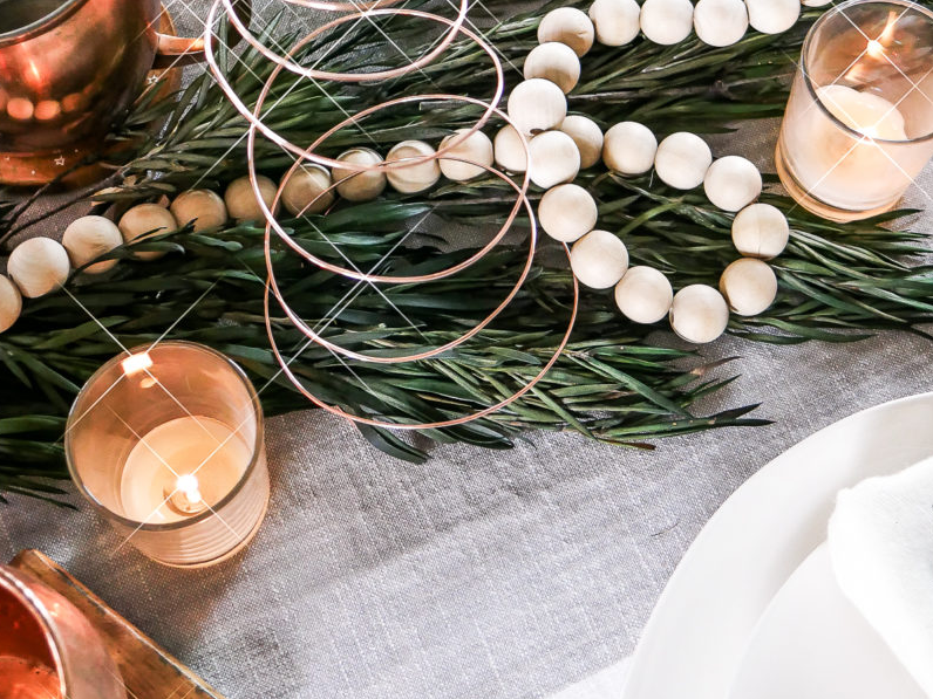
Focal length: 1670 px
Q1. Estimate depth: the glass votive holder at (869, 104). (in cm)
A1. 59.2 centimetres.

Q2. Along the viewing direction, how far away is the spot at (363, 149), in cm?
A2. 58.2 centimetres.

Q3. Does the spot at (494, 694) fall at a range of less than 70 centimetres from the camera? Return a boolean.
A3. True

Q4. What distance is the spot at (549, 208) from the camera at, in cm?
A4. 56.7 centimetres.

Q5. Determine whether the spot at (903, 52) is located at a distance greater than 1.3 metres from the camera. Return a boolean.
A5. False

